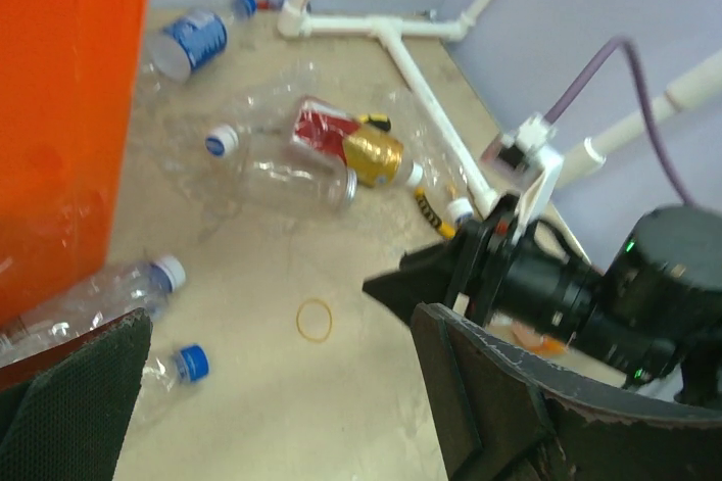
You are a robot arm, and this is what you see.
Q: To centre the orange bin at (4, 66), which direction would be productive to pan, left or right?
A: left
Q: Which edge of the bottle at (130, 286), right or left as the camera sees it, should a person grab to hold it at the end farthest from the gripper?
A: left
